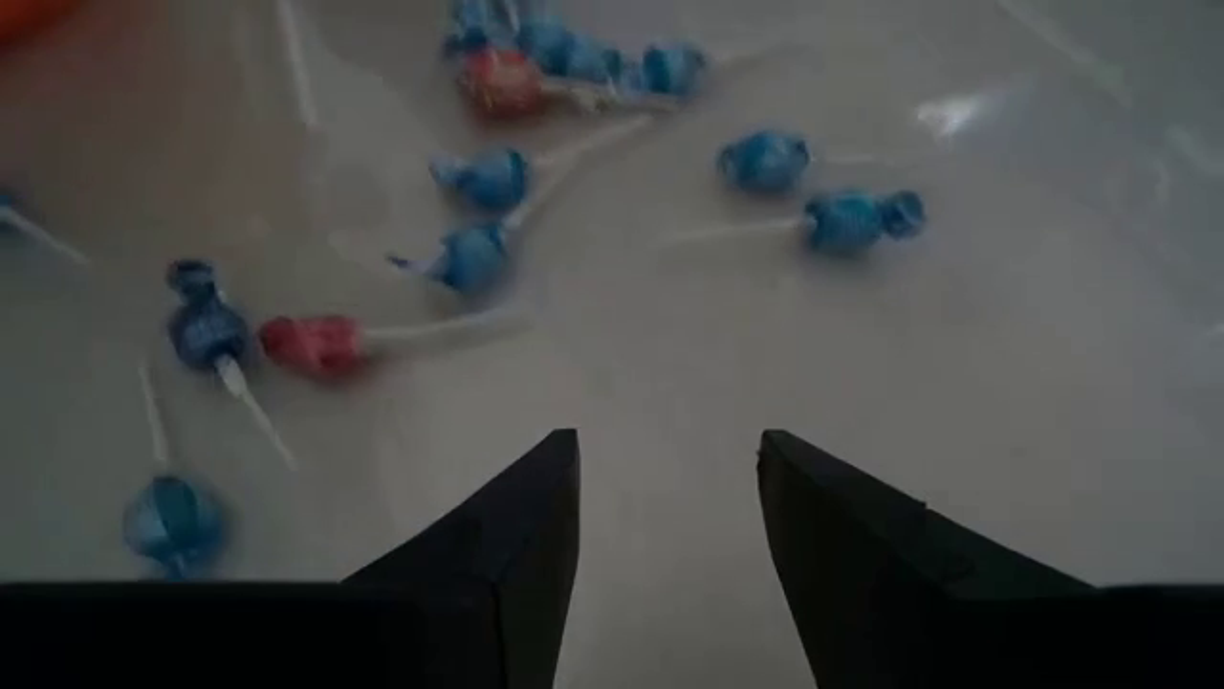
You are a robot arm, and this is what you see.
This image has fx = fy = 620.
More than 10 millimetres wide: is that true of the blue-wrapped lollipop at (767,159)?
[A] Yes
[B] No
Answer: [A] Yes
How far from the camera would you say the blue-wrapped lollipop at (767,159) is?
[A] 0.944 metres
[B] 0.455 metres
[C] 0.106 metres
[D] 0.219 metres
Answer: [D] 0.219 metres
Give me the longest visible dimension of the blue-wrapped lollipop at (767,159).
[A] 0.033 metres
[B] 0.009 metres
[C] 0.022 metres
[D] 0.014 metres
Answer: [A] 0.033 metres
